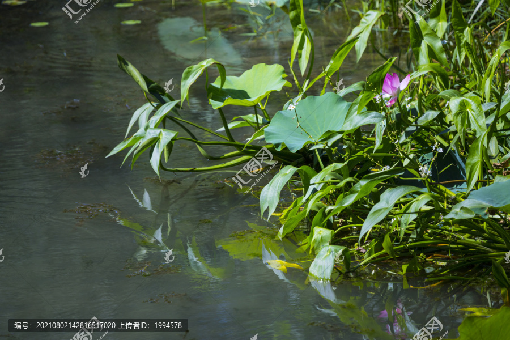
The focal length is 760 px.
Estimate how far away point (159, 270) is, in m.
2.454
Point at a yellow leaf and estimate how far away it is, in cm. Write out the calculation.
Pixel: (282, 265)
Edges: (266, 261), (302, 268)
Size in pixels = sqrt((302 - 266)**2 + (268 - 261)**2) = 37 px
Actual size ~ 12.0 cm
Depth = focal length * actual size / size in pixels = 760 * 12.0 / 37 = 246.5 cm
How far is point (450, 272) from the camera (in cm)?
236.4
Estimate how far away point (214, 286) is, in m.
2.377
